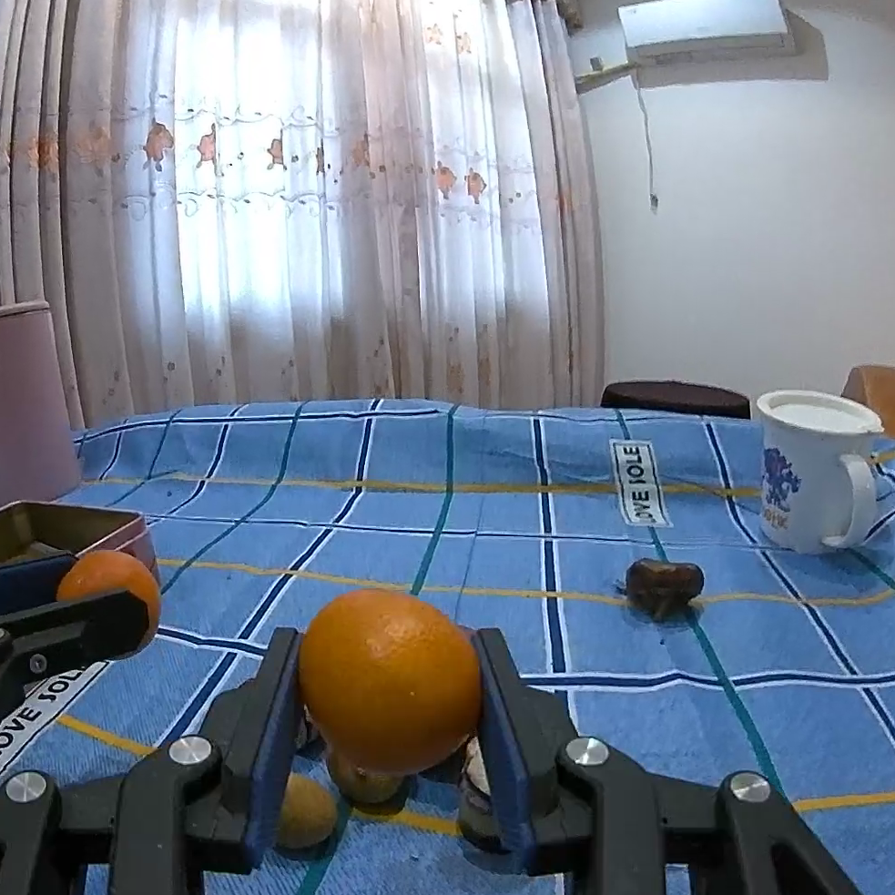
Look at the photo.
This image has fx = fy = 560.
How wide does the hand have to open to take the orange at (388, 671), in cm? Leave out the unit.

3

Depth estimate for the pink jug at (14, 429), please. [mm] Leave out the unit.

486

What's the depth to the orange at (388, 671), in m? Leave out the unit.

0.10

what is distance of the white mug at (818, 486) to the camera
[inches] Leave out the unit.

11

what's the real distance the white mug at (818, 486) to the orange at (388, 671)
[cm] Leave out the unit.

34

